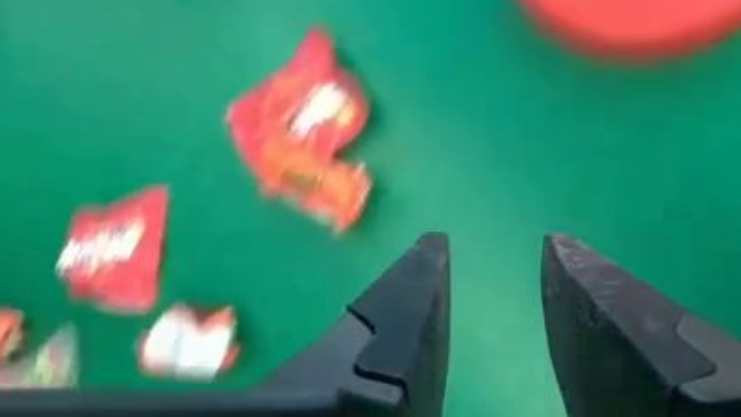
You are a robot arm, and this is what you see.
[request] How far apart are the jaw tips and the red packet near (112, 254) in millimeters? Answer in JSON.
[reply] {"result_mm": 343}
